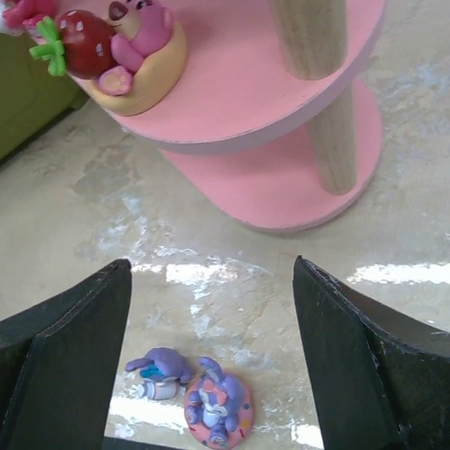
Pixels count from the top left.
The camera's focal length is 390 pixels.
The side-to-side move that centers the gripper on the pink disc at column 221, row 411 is 7mm right.
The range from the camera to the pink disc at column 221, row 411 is 299mm.
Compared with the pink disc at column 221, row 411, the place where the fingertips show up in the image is higher.
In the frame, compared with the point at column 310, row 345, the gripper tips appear higher.
